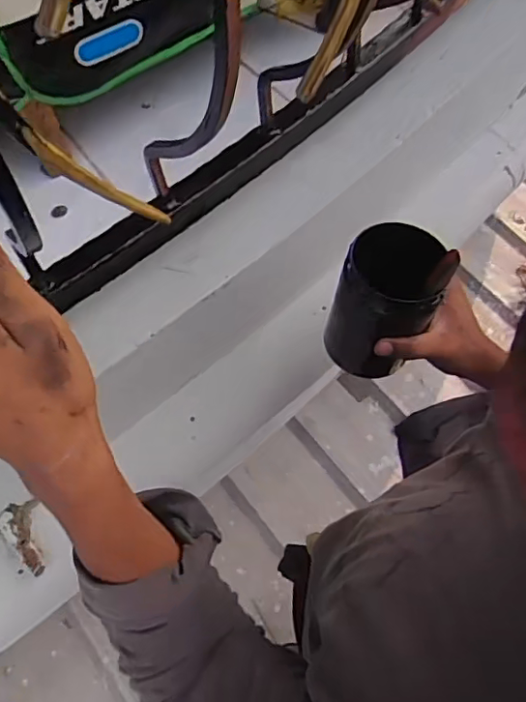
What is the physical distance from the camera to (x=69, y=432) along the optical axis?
27.2 centimetres

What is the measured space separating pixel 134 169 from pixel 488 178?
53.3cm

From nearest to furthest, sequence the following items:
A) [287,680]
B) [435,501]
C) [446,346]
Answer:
[287,680], [435,501], [446,346]

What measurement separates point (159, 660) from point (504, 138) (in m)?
0.817

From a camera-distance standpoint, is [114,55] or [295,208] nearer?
[295,208]

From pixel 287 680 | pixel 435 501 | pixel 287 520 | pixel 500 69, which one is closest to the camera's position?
pixel 287 680

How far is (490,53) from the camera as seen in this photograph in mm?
821

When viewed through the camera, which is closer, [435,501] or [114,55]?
[435,501]

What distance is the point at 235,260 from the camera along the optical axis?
55.7 cm

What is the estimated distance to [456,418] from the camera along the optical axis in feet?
5.115

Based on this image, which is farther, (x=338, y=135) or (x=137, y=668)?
(x=338, y=135)

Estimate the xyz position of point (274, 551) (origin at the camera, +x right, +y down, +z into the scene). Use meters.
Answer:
(0.029, 0.516, 1.429)

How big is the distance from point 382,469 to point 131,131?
1130 millimetres

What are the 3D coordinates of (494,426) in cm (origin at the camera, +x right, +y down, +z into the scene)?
(15.2, 5.0, 36.5)

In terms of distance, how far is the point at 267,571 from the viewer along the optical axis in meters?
1.464

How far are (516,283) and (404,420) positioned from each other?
2.000 feet

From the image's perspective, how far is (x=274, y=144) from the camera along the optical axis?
54.1cm

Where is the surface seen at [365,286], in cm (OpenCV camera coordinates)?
(8.3, -5.2, 44.7)

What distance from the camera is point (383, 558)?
0.941 ft

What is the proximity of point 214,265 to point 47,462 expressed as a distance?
12.49 inches

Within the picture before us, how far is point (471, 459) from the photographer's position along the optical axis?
35.5cm

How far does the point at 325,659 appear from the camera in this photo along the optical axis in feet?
0.851

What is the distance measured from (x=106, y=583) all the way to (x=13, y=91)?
23.66 inches
